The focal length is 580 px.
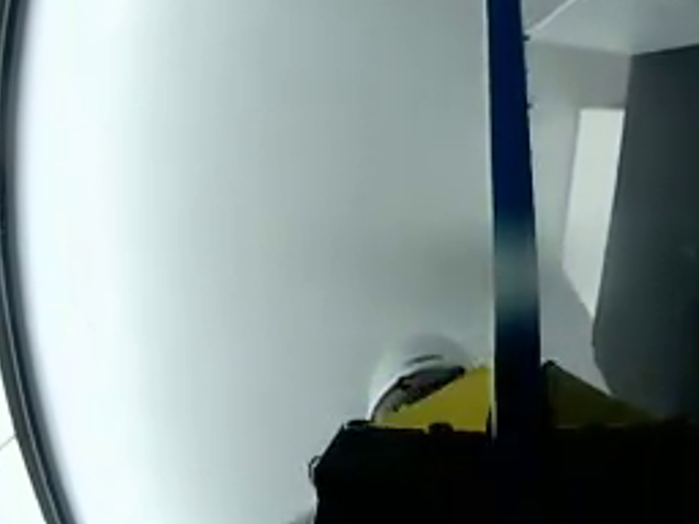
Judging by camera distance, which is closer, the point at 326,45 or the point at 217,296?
the point at 326,45

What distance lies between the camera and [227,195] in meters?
1.731

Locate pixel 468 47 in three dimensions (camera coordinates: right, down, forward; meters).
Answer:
(0.310, -0.584, 1.472)

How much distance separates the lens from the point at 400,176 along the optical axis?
1.613 meters

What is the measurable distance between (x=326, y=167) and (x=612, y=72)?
33.90 inches

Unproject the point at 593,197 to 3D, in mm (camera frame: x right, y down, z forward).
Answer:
(569, -145, 1259)

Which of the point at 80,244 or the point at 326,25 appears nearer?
the point at 326,25

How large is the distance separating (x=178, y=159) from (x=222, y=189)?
174 millimetres

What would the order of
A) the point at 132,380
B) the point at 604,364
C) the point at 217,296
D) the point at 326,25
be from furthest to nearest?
the point at 132,380
the point at 217,296
the point at 326,25
the point at 604,364

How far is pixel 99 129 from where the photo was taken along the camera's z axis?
1764 millimetres

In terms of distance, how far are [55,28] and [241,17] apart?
0.738m

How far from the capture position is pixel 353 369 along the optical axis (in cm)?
181.6

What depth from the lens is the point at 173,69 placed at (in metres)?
1.654

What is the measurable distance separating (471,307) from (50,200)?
1500mm

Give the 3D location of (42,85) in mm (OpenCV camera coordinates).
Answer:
(-1127, -536, 1768)

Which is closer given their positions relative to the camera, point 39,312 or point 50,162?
point 50,162

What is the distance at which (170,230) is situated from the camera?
180.7cm

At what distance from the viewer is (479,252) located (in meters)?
1.638

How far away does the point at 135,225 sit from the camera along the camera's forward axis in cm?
183.2

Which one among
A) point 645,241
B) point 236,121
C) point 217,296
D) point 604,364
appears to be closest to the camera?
point 645,241

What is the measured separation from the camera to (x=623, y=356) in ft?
1.887

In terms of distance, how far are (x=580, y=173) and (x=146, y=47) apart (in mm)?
1356

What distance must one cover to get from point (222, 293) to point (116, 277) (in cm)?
42.0
